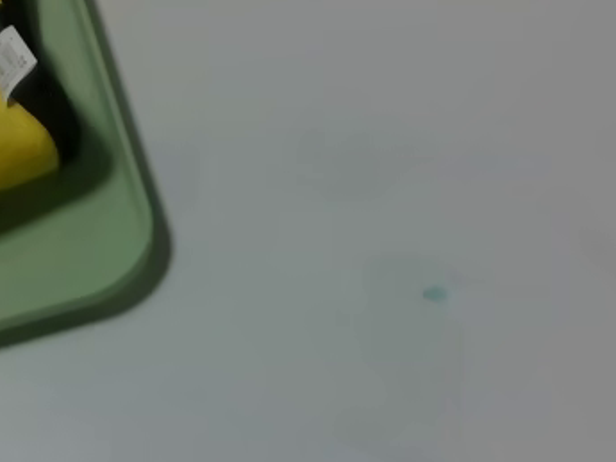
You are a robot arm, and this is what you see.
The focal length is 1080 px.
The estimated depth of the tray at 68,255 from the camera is 17.1 in.
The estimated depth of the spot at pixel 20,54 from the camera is 17.1 in.
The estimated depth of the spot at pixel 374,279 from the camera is 17.3 in.
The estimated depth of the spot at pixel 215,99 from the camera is 19.4 in.
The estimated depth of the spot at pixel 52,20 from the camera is 20.2 in.
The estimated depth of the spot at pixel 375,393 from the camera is 16.1 in.
